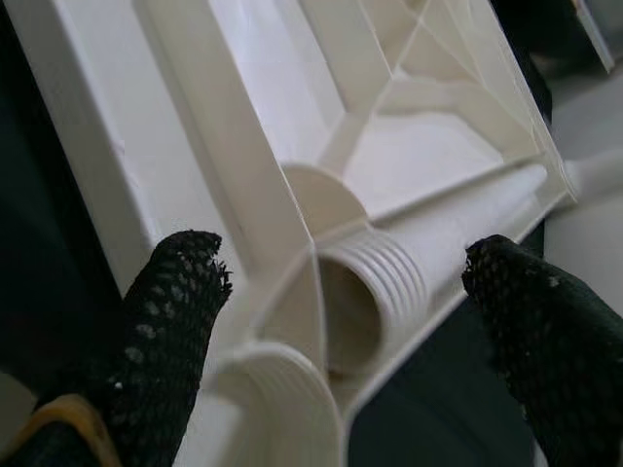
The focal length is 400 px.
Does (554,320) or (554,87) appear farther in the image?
(554,87)

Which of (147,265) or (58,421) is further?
(147,265)

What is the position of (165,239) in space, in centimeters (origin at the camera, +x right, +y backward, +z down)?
(-3.1, -8.3, 0.2)

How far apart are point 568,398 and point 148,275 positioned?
0.243 feet

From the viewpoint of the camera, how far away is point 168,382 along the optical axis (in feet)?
0.212

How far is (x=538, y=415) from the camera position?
6.9 centimetres

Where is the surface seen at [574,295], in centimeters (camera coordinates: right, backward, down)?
(4.6, -6.8, 1.1)

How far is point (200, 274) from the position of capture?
3.17 inches

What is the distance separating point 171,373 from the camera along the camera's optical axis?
0.066 meters

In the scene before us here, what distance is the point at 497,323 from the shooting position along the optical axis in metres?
0.084

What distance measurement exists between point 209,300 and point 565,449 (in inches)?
2.70

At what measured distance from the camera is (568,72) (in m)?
0.813

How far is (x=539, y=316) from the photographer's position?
73 mm

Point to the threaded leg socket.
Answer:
(375, 293)

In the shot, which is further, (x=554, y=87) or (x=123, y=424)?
(x=554, y=87)

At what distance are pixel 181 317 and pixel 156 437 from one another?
0.019 m

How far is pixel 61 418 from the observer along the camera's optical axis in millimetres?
51
